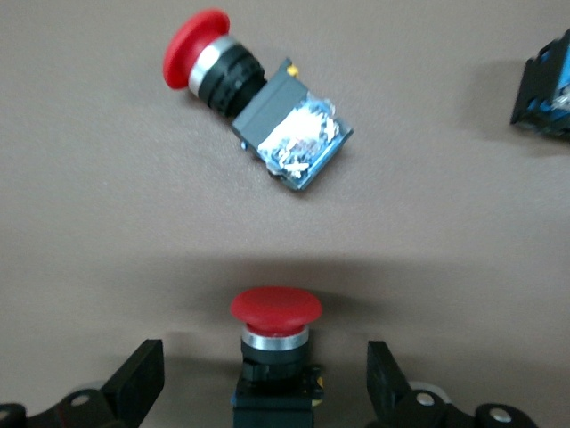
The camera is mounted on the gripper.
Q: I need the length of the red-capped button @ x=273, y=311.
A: Roughly 4 centimeters.
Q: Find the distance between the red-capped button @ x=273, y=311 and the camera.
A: The camera is 14 centimeters from the red-capped button @ x=273, y=311.
